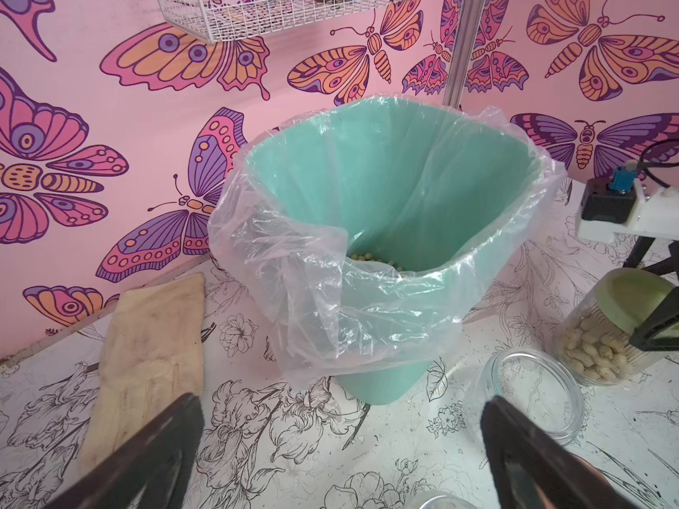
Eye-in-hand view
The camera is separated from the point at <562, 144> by 65.2 cm.
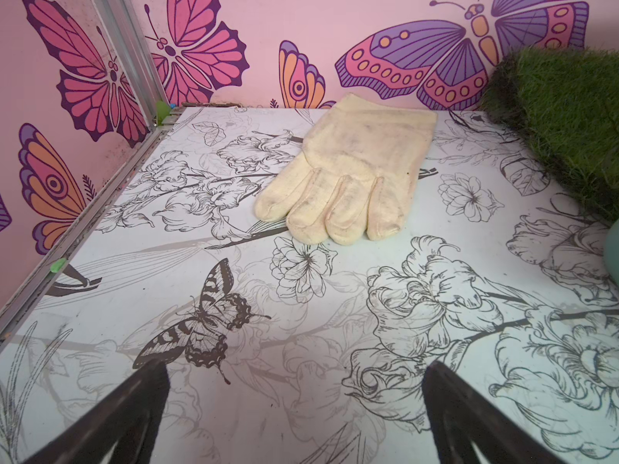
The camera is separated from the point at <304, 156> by 29.5 cm.
